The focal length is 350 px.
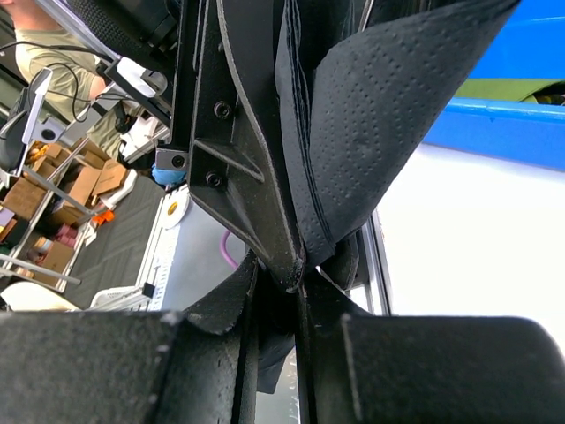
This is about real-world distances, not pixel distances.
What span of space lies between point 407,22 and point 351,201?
0.140 ft

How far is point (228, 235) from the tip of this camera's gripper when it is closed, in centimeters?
55.8

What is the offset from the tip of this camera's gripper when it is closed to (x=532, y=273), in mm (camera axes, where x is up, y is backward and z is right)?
(-45, -202, 258)

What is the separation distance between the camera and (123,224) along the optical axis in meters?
3.278

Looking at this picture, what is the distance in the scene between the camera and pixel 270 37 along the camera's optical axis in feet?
0.331

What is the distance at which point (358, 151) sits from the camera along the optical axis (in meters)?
0.082

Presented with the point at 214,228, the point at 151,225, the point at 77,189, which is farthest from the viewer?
the point at 77,189

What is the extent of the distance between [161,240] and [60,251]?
10.896 feet

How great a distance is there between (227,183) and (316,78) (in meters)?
0.074

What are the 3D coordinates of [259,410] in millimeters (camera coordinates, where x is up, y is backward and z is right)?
(-265, -458, -32)

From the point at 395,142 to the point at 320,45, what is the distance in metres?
0.035

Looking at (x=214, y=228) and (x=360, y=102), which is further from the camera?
(x=214, y=228)

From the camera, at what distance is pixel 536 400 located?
0.029 meters

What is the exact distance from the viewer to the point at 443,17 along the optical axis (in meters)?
0.062

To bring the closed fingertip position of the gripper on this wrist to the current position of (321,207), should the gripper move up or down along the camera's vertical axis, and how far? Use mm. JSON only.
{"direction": "up", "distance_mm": 19}

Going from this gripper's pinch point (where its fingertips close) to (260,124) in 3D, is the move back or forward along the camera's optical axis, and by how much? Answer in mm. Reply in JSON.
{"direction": "back", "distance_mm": 48}

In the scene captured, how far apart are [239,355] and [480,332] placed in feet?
0.167

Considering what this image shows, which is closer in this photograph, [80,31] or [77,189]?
[80,31]

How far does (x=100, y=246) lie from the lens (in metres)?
3.362

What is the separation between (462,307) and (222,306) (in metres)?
0.368

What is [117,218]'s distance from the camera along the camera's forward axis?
11.389 ft

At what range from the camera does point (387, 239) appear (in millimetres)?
478

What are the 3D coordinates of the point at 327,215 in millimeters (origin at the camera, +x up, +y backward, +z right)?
(-1, -95, 12)

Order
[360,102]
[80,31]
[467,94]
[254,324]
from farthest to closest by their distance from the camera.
[80,31]
[467,94]
[254,324]
[360,102]

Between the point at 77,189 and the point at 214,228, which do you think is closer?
the point at 214,228

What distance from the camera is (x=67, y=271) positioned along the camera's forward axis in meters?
3.472

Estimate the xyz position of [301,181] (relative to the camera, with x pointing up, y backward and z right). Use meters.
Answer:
(0.008, -0.095, 0.005)
